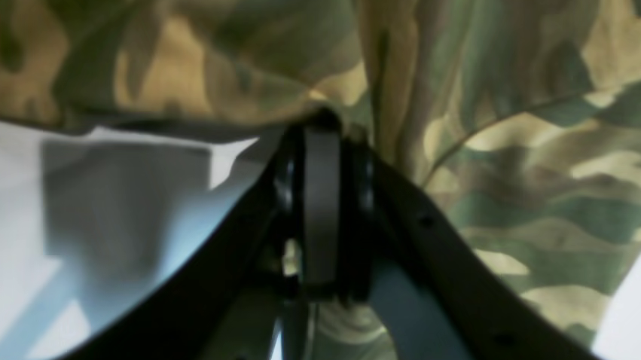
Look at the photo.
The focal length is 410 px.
the point at <219, 131> depth estimate ... 0.111 m.
the point at <599, 340> depth estimate ... 0.192 m.
farther of the point at <511, 307> and the point at <400, 49> ... The point at <400, 49>.
